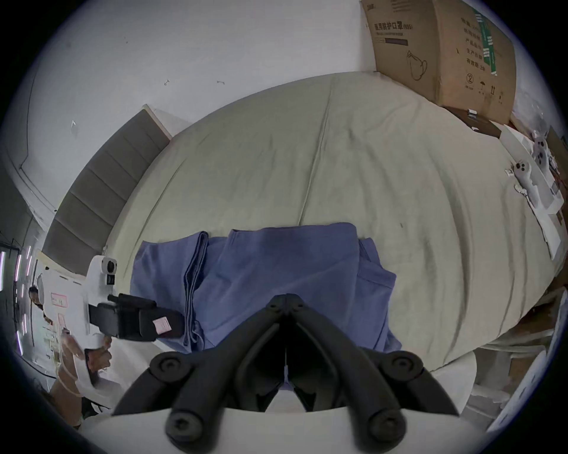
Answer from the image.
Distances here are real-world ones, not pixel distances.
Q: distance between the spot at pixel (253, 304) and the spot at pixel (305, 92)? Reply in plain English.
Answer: The actual distance between the spot at pixel (253, 304) and the spot at pixel (305, 92) is close to 28.4 in.
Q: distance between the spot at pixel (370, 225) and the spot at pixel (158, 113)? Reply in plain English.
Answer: The actual distance between the spot at pixel (370, 225) and the spot at pixel (158, 113) is close to 58.2 in.
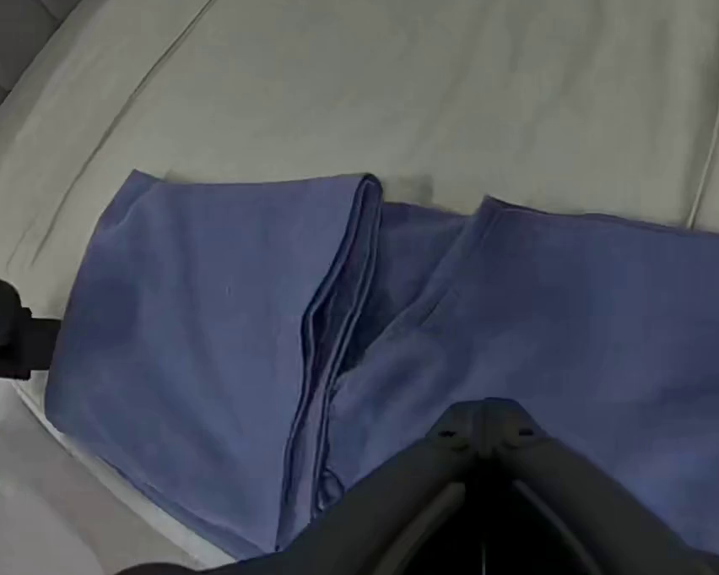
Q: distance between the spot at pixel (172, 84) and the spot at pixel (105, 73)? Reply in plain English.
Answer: The actual distance between the spot at pixel (172, 84) and the spot at pixel (105, 73) is close to 6.6 in.
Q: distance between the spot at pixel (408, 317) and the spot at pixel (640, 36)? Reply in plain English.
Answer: The actual distance between the spot at pixel (408, 317) and the spot at pixel (640, 36) is close to 8.4 in.
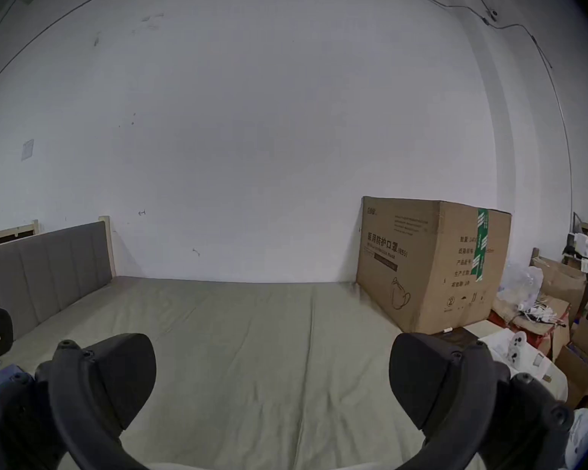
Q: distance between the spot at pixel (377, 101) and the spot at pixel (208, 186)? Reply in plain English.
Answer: The actual distance between the spot at pixel (377, 101) and the spot at pixel (208, 186) is close to 43.0 in.
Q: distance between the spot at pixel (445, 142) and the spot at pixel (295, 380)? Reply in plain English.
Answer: The actual distance between the spot at pixel (445, 142) and the spot at pixel (295, 380) is close to 63.7 in.
